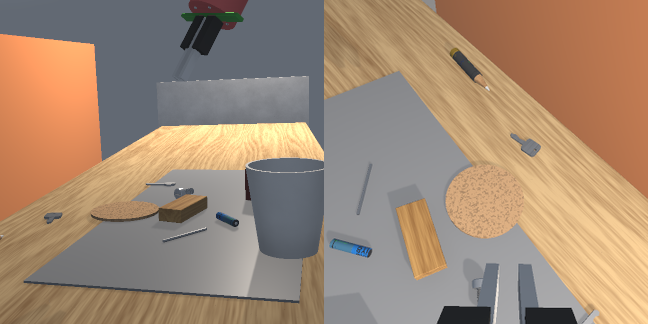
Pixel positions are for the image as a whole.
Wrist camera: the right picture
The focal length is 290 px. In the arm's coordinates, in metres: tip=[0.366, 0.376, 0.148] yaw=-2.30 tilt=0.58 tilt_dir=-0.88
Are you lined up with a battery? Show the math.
Battery: at (350, 248)
Spot straight below the gripper: (491, 301)
Offset right in the picture ~ -0.159 m
Offset up in the picture ~ 0.050 m
Picture right, in the arm's axes = (cos(yaw), sin(yaw)) = (cos(-2.30), sin(-2.30)) = (-0.666, -0.746)
Picture up, in the arm's axes = (-sin(yaw), cos(yaw)) = (0.746, -0.666)
Move = offset right * picture right + offset up * picture up = -0.159 * (-0.666, -0.746) + 0.050 * (0.746, -0.666) = (0.143, 0.085) m
Target = tip + move = (0.366, 0.376) + (0.143, 0.085) = (0.509, 0.461) m
Length of the move = sqrt(0.143**2 + 0.085**2) = 0.166 m
Lined up (within 0.02 m)? 0.166 >= 0.02, so no
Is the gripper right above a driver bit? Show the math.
Driver bit: at (363, 189)
Spot straight below the gripper: (491, 301)
Offset right in the picture ~ -0.166 m
Offset up in the picture ~ 0.123 m
Picture right, in the arm's axes = (cos(yaw), sin(yaw)) = (cos(-2.30), sin(-2.30)) = (-0.666, -0.746)
Picture up, in the arm's axes = (-sin(yaw), cos(yaw)) = (0.746, -0.666)
Move = offset right * picture right + offset up * picture up = -0.166 * (-0.666, -0.746) + 0.123 * (0.746, -0.666) = (0.202, 0.042) m
Target = tip + move = (0.366, 0.376) + (0.202, 0.042) = (0.568, 0.418) m
Length of the move = sqrt(0.202**2 + 0.042**2) = 0.206 m
Lined up (within 0.02 m)? 0.206 >= 0.02, so no
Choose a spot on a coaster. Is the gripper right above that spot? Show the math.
Coaster: at (484, 201)
Spot straight below the gripper: (491, 301)
Offset right in the picture ~ -0.015 m
Offset up in the picture ~ 0.117 m
Picture right, in the arm's axes = (cos(yaw), sin(yaw)) = (cos(-2.30), sin(-2.30)) = (-0.666, -0.746)
Picture up, in the arm's axes = (-sin(yaw), cos(yaw)) = (0.746, -0.666)
Move = offset right * picture right + offset up * picture up = -0.015 * (-0.666, -0.746) + 0.117 * (0.746, -0.666) = (0.097, -0.067) m
Target = tip + move = (0.366, 0.376) + (0.097, -0.067) = (0.463, 0.309) m
Length of the move = sqrt(0.097**2 + (-0.067)**2) = 0.118 m
Lined up (within 0.02 m)? 0.118 >= 0.02, so no
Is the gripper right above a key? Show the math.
Key: at (527, 145)
Spot straight below the gripper: (491, 301)
Offset right in the picture ~ 0.042 m
Offset up in the picture ~ 0.209 m
Picture right, in the arm's axes = (cos(yaw), sin(yaw)) = (cos(-2.30), sin(-2.30)) = (-0.666, -0.746)
Picture up, in the arm's axes = (-sin(yaw), cos(yaw)) = (0.746, -0.666)
Move = offset right * picture right + offset up * picture up = 0.042 * (-0.666, -0.746) + 0.209 * (0.746, -0.666) = (0.128, -0.171) m
Target = tip + move = (0.366, 0.376) + (0.128, -0.171) = (0.494, 0.205) m
Length of the move = sqrt(0.128**2 + (-0.171)**2) = 0.214 m
Lined up (within 0.02 m)? 0.214 >= 0.02, so no
